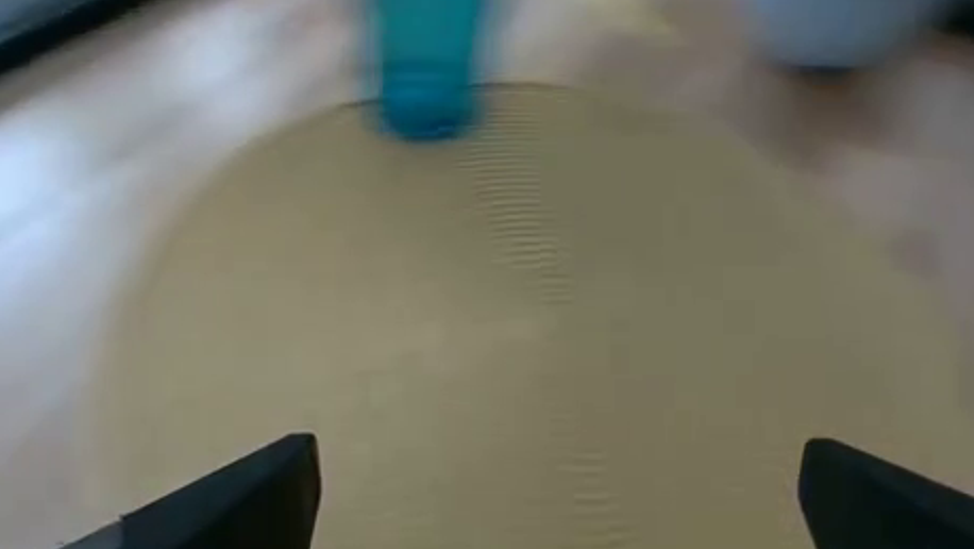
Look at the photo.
Straight-line distance, gripper fingertips to the round woven yellow placemat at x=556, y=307 in cm?
Answer:
20.5
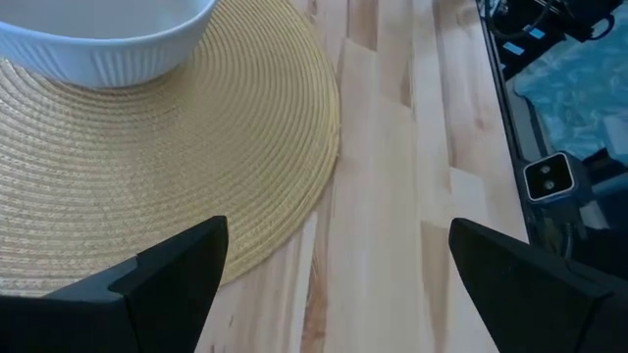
Straight-line distance, gripper fingertips to the white ribbed bowl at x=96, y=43 in cm?
Answer:
15.5
